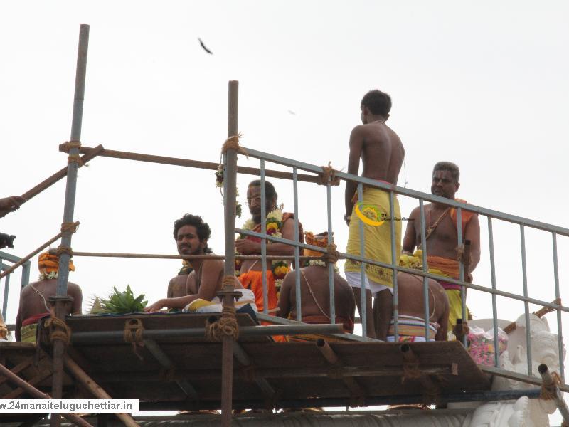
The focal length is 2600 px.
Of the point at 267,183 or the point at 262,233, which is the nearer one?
the point at 262,233

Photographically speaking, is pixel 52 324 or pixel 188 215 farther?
pixel 188 215

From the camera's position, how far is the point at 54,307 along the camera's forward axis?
694 inches

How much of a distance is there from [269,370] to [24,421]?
2.95 metres

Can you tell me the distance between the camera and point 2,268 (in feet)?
77.9

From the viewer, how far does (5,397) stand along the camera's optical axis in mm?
17938

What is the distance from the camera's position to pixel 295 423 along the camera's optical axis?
20.4 m

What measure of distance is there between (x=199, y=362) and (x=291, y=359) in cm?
87

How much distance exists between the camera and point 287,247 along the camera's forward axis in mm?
20703

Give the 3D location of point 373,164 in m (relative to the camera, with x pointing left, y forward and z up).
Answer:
(-0.68, 20.09, 0.38)

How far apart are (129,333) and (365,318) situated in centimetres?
176

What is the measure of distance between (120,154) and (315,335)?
1.95 m

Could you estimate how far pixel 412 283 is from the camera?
63.6 ft

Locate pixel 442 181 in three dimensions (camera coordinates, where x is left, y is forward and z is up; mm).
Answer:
(-1354, 22390, 278)

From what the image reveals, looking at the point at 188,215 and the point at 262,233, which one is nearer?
the point at 262,233

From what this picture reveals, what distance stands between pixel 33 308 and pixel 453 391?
3709 mm

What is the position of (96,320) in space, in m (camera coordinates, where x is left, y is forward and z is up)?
(1.26, 17.48, -0.72)

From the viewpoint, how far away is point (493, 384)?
1995 centimetres

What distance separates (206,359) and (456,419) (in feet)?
8.31

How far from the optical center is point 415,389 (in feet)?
65.9

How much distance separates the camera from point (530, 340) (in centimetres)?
1952
